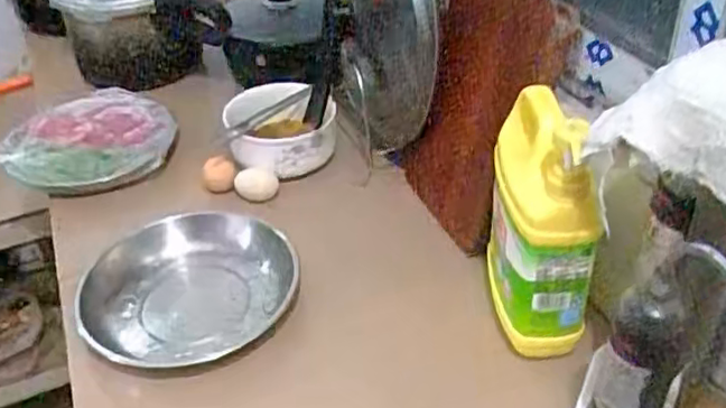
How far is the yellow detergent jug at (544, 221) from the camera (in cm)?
63.6
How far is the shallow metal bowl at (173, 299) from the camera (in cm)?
76.8
